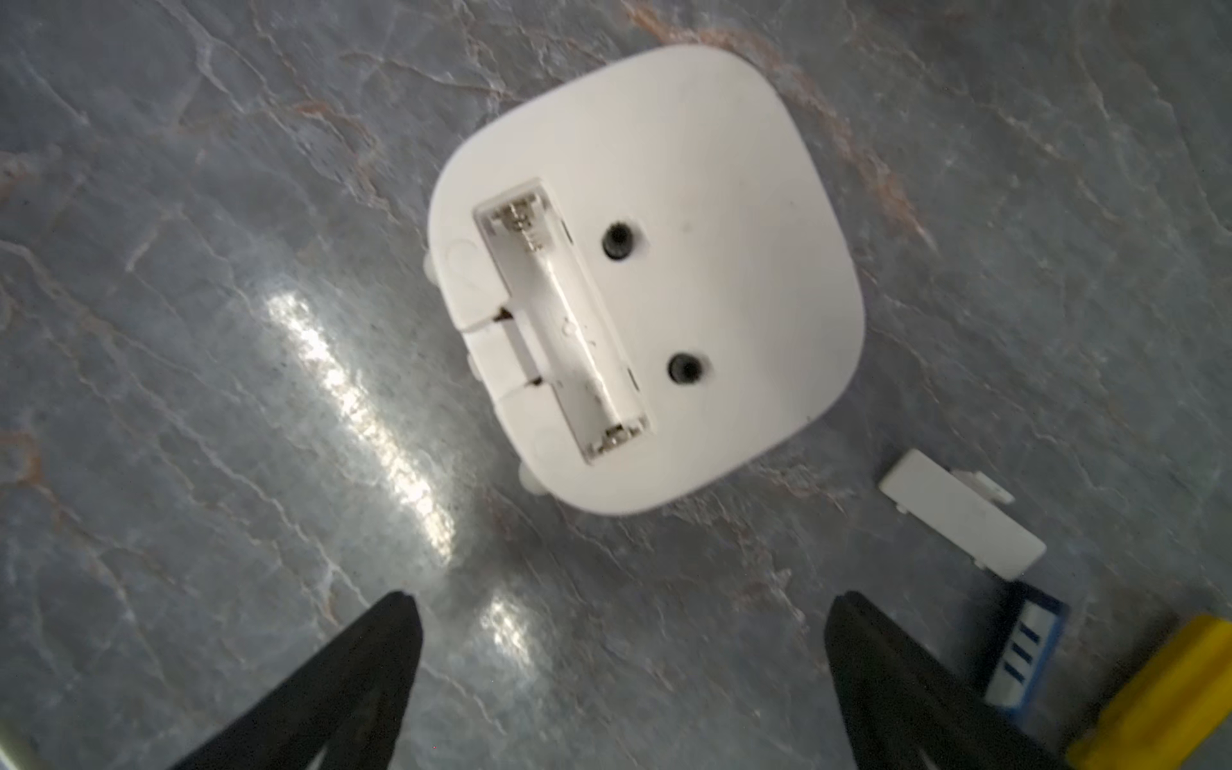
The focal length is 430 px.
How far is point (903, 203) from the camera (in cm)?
14.2
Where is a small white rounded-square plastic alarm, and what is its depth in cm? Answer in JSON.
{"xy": [732, 287], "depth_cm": 9.7}
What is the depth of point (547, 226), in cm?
9.3
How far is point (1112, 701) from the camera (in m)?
0.152
